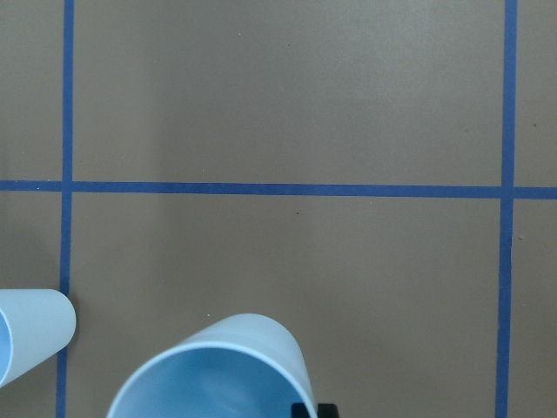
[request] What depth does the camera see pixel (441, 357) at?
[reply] 0.344 meters, roughly.
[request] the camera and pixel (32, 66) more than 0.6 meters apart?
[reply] nope
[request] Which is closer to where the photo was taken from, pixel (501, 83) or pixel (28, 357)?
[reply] Closer: pixel (28, 357)
